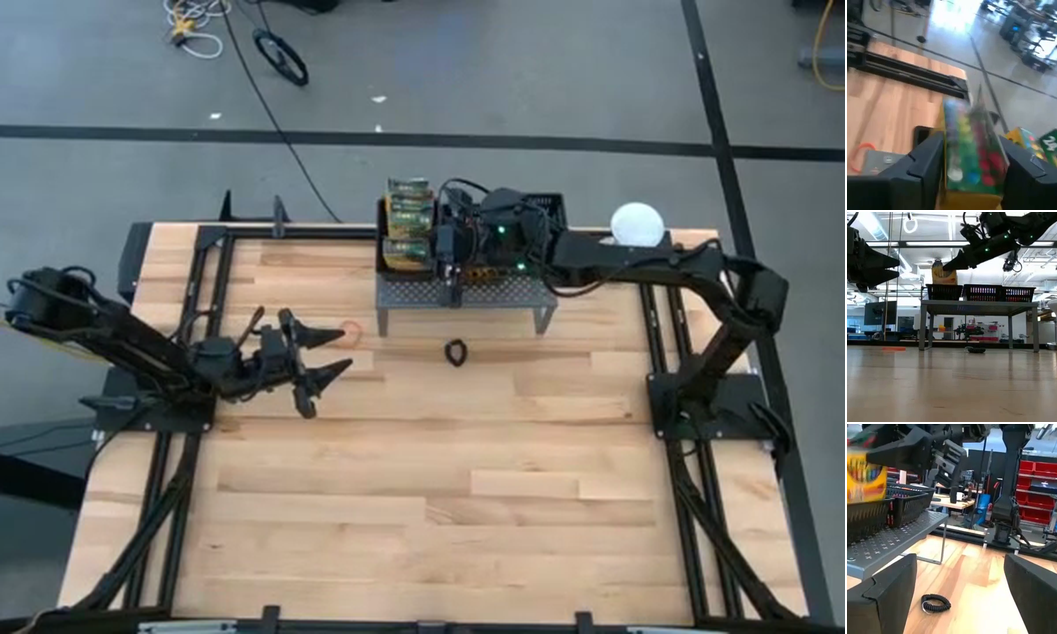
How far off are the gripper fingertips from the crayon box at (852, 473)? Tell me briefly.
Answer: Straight-line range from the fingertips to the crayon box at (852, 473): 6.8 inches.
